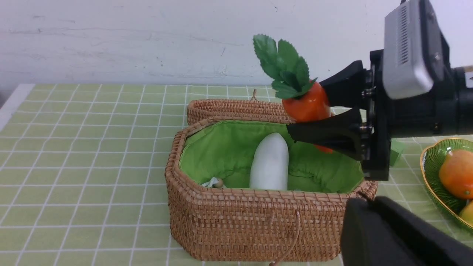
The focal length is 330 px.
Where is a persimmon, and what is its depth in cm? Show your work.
Location: (455, 173)
Opposite edges: (455, 149), (455, 196)
Size in pixels = 196 - 149 = 47 px
True size ≈ 8.0 cm
Depth = focal length × true size / size in pixels = 330 × 8.0 / 47 = 56.2 cm
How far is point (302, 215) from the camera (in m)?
0.391
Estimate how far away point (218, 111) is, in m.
0.601
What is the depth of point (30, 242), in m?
0.449
